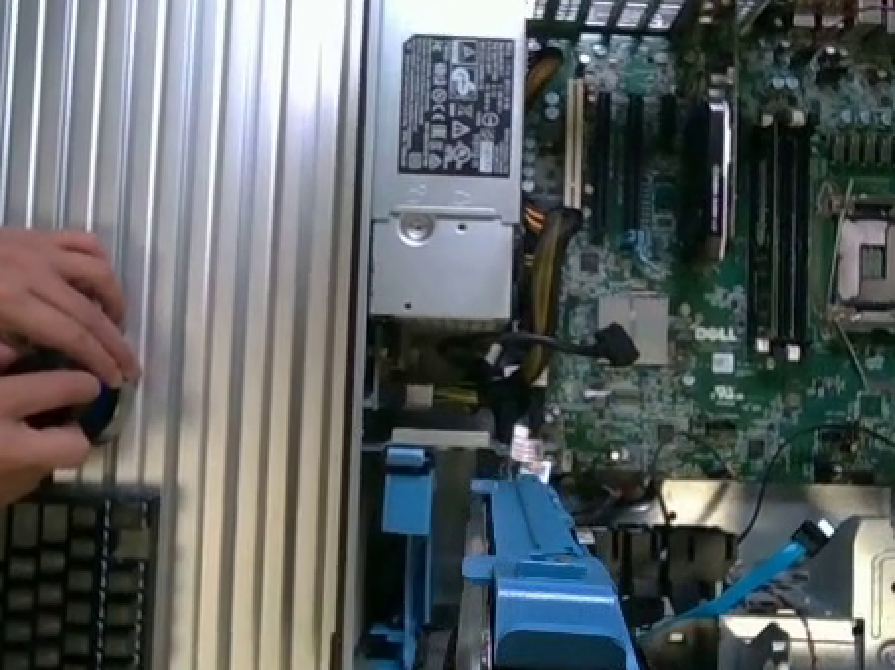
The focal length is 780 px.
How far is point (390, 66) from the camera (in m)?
0.352
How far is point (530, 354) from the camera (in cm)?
42.4
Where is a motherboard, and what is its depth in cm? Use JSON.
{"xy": [811, 297], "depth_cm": 49.8}
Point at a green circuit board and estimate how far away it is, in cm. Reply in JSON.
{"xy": [706, 402], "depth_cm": 49.8}
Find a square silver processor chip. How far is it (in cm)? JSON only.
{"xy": [641, 313], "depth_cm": 49.1}
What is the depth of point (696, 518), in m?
0.512
